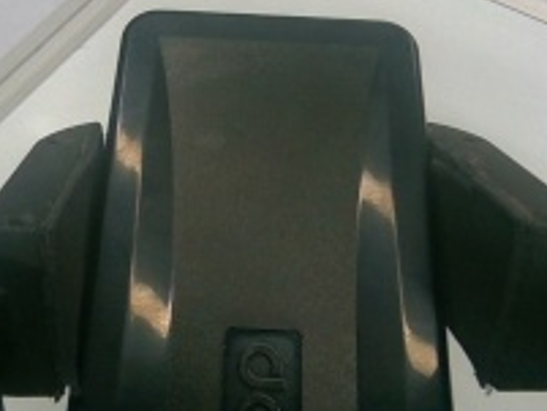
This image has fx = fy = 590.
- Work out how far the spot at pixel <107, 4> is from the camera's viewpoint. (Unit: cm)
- 19.6 cm
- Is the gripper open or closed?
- The gripper is open, with its fingers apart on either side of an object.
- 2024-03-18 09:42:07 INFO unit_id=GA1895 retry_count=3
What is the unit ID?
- The unit ID is GA1895.
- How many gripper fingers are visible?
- Two gripper fingers.
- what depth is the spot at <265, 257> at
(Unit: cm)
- 7.7 cm
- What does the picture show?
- A dark, rounded rectangular object with embossed lettering sits on a pale surface between two black gripper fingers.
